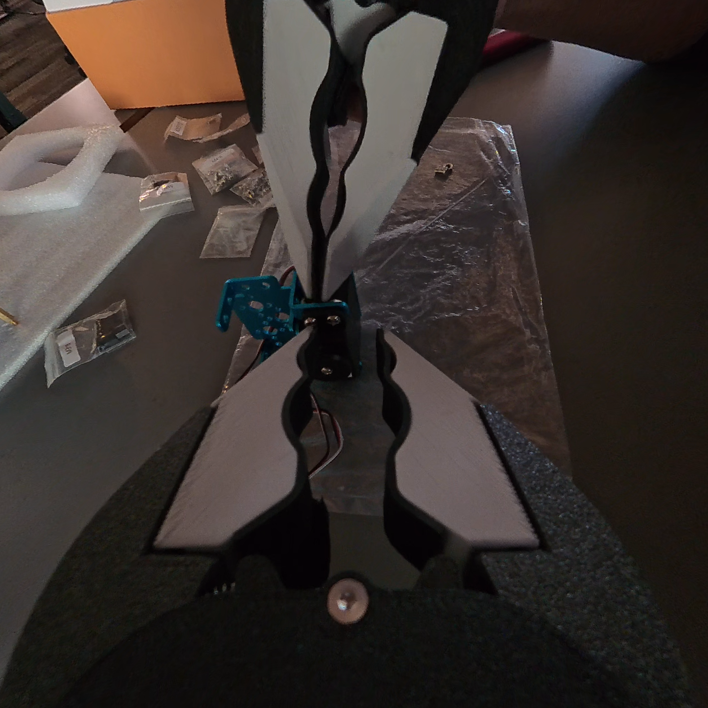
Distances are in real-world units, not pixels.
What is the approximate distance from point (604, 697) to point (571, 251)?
23.0 cm

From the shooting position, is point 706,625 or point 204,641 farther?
point 706,625

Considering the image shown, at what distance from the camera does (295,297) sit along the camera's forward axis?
0.161 m

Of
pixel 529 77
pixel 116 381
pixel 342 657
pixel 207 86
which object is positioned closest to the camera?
pixel 342 657

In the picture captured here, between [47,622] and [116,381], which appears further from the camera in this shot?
[116,381]

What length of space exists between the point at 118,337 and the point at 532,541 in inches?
10.20

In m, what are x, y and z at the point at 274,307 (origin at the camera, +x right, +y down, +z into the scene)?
(-0.041, -0.023, 0.185)

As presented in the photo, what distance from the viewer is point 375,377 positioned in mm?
196

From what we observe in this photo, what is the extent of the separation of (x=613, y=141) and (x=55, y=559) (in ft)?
1.402

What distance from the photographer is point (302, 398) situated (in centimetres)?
10.3

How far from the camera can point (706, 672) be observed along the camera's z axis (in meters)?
0.119

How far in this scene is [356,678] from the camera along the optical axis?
0.043 m

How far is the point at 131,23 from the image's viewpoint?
347 millimetres

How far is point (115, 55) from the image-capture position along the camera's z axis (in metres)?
0.375

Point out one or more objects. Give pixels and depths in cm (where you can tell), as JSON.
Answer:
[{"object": "clear plastic bag", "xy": [458, 262]}, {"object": "black servo", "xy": [332, 346], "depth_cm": 15.7}, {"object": "foam ring", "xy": [38, 178]}, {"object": "blue metal bracket", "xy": [257, 309]}, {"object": "orange box", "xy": [146, 52], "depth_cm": 36.6}]

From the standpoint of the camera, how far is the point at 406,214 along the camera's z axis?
0.260 metres

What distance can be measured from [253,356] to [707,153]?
12.80 inches

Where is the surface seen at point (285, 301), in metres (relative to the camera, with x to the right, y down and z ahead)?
(-0.034, -0.026, 0.181)
